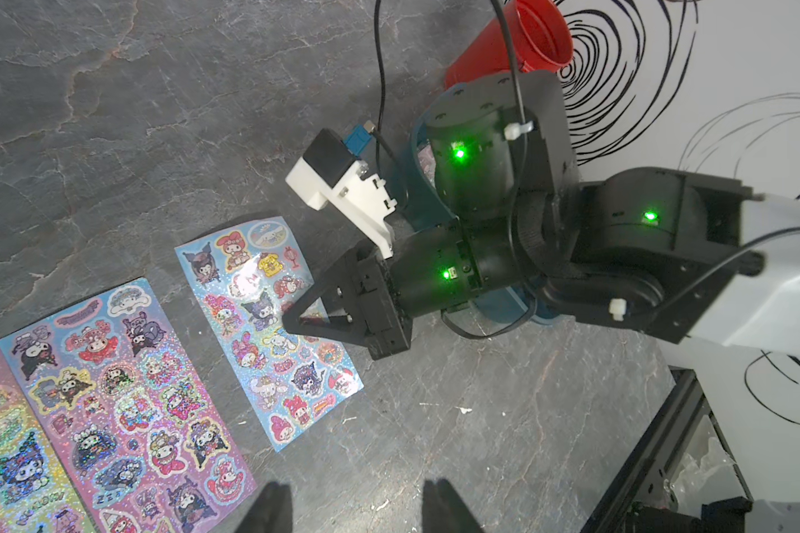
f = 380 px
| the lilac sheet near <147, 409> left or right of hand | left |
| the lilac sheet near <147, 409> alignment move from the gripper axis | 14.3 centimetres to the left, then 10.1 centimetres down |
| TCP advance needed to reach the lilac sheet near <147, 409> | 13.2 centimetres |
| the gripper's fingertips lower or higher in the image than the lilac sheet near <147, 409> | lower |
